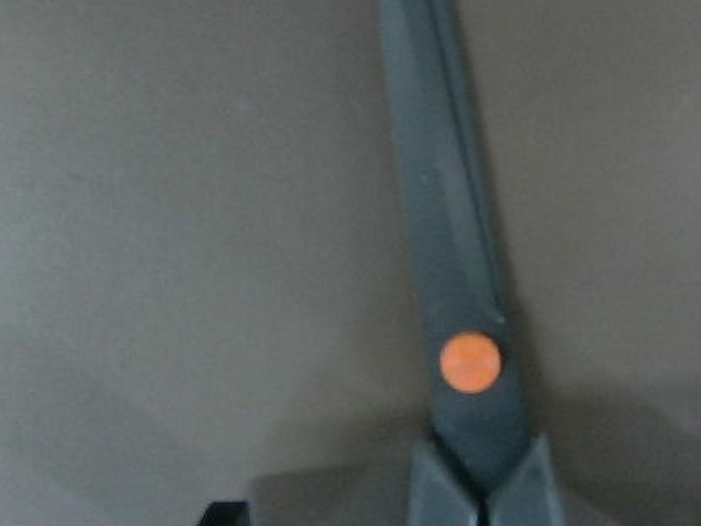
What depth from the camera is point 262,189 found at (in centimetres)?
13.9

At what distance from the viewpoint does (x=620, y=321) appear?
0.134m

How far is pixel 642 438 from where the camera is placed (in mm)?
136

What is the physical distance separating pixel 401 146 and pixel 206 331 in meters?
0.048

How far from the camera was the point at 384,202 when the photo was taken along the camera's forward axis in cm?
13.7

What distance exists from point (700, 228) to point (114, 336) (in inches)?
4.15

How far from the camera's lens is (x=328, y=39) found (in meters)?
0.134

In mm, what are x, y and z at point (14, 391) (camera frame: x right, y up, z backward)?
(-62, -24, -151)

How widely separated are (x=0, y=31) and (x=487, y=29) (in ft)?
0.271

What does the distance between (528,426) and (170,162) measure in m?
0.078

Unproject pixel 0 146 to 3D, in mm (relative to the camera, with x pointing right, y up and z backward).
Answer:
(-61, 20, -144)

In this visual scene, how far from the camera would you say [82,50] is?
0.459ft

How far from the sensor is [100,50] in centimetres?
13.9

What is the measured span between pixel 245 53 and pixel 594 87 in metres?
0.059

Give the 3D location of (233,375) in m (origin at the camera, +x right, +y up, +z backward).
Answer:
(-0.021, -0.021, -0.145)

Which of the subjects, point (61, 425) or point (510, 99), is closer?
point (510, 99)

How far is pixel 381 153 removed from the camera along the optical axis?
13.6 centimetres

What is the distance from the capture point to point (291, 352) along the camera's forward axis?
0.469 ft

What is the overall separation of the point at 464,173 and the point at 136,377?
0.231 ft
